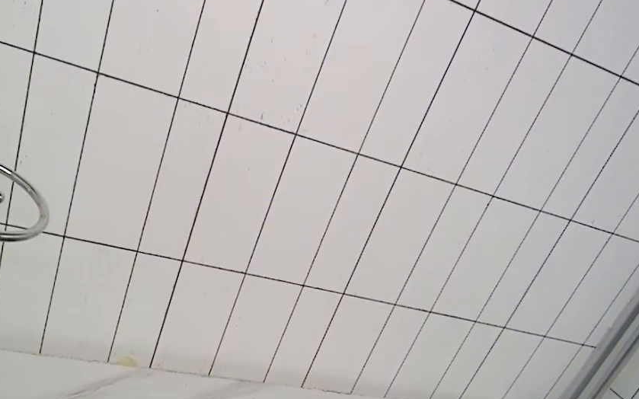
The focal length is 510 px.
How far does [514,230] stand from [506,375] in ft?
0.755

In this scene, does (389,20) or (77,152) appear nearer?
(77,152)

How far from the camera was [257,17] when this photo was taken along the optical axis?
49.5 centimetres

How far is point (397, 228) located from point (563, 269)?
0.888ft

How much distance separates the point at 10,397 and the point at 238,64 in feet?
1.247

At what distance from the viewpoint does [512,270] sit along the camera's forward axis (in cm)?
75.0

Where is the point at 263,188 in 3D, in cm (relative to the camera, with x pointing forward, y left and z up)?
(56.3, 6.4, 1.0)

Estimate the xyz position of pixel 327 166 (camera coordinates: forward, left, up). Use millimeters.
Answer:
(584, -4, 32)

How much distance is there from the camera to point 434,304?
2.360 feet

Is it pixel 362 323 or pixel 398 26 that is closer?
pixel 398 26

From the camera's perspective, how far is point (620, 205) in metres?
0.776

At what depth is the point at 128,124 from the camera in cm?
48.0

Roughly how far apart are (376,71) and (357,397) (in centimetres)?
40.7

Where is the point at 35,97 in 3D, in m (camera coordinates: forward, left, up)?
(0.435, 0.261, 0.090)

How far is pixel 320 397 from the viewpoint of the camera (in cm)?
68.4

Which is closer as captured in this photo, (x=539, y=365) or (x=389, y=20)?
(x=389, y=20)

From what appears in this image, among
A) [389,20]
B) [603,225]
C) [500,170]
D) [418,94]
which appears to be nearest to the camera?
[389,20]

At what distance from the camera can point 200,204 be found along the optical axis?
0.540 m

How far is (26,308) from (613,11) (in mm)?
695

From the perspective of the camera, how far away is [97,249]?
50.7cm

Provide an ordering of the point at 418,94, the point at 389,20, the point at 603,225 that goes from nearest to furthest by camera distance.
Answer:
1. the point at 389,20
2. the point at 418,94
3. the point at 603,225

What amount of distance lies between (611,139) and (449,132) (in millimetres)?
220

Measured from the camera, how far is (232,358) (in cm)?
62.2
